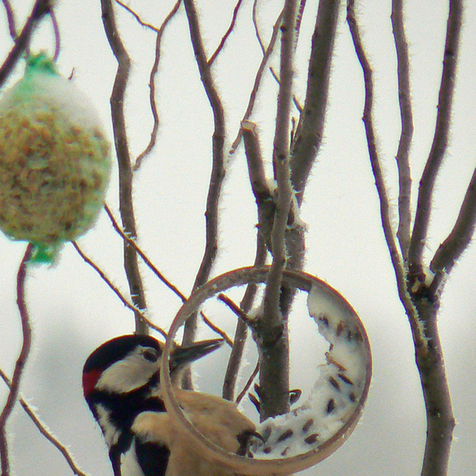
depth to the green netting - 20 inches.
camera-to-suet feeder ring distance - 21 inches.
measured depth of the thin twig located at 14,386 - 22 inches.
